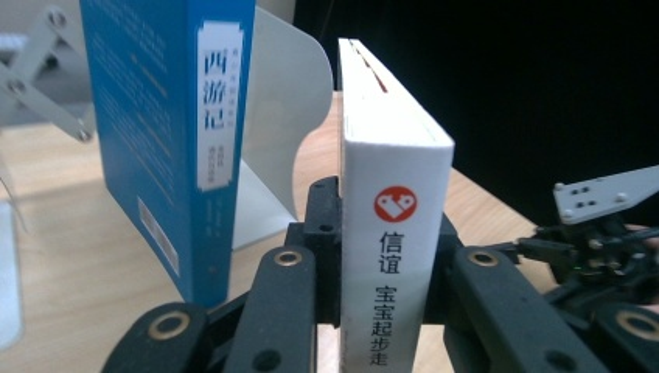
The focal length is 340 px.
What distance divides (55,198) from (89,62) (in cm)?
12.9

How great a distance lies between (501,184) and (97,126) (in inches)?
47.04

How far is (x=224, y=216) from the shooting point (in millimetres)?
201

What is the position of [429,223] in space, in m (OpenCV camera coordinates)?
(0.019, 0.007, 0.064)

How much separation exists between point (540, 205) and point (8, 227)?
49.09 inches

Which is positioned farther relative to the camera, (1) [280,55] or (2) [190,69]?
(1) [280,55]

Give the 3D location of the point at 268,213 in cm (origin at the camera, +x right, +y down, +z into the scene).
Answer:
(-6.3, 2.8, 34.4)

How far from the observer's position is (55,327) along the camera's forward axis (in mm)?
220

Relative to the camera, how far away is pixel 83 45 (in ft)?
0.843

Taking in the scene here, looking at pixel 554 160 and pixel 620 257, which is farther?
pixel 554 160

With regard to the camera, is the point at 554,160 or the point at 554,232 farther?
the point at 554,160

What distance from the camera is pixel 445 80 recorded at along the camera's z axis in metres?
1.275

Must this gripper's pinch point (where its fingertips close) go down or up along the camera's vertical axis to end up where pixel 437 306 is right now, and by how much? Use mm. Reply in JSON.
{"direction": "down", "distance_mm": 21}

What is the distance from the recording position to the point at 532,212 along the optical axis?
111.3 centimetres

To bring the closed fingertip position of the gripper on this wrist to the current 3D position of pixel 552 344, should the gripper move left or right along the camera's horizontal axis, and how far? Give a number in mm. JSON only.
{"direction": "right", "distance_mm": 24}

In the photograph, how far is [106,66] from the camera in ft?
0.732

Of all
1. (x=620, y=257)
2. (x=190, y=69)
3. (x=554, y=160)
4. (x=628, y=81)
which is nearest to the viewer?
(x=190, y=69)

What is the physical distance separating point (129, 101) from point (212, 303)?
15.0 centimetres

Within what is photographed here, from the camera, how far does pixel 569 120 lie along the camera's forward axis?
980 millimetres

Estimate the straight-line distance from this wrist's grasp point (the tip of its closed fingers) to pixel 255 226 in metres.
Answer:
0.230

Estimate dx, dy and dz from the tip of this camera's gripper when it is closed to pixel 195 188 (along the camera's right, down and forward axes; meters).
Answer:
(-0.080, -0.006, 0.061)

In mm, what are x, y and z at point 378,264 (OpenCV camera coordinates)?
(10, 16, 68)

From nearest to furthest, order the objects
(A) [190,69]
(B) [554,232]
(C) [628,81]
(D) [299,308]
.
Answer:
(D) [299,308] → (A) [190,69] → (B) [554,232] → (C) [628,81]

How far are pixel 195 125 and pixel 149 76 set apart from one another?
1.74 inches

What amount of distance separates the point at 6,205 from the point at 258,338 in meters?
0.340

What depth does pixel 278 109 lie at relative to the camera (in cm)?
32.3

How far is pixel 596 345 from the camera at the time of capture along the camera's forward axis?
5.9 centimetres
